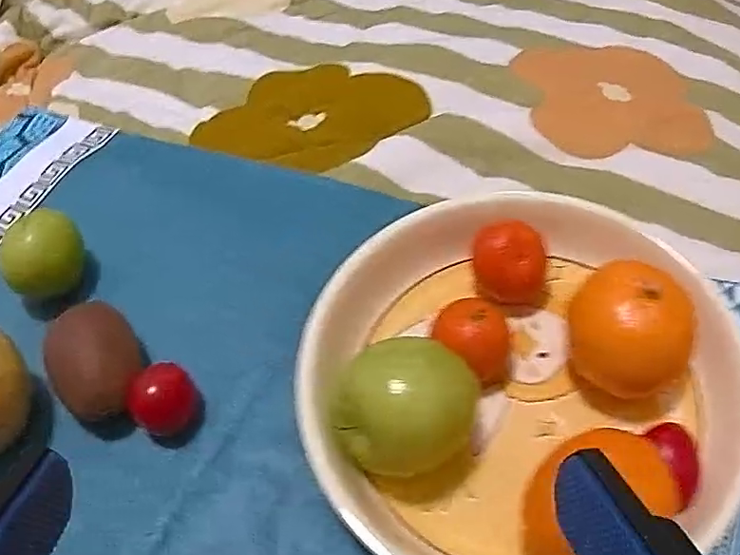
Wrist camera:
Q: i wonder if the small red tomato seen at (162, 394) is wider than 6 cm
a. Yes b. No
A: b.
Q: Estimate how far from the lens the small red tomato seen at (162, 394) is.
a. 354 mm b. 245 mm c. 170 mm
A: b.
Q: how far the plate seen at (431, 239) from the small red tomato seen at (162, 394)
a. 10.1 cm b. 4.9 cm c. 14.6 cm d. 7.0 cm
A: c.
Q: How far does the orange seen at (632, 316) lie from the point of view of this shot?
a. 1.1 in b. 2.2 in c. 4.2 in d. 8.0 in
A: d.
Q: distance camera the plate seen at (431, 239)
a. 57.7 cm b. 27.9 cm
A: b.
